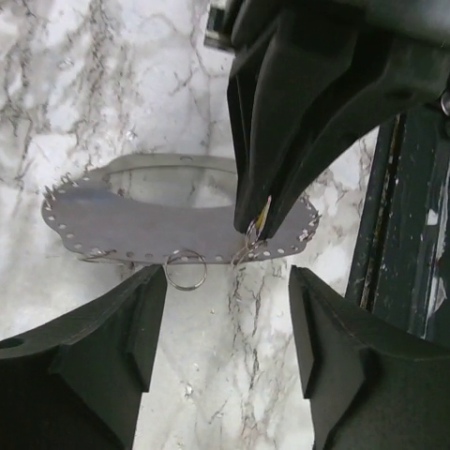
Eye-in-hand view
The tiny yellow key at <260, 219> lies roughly 47mm from the fingertips.
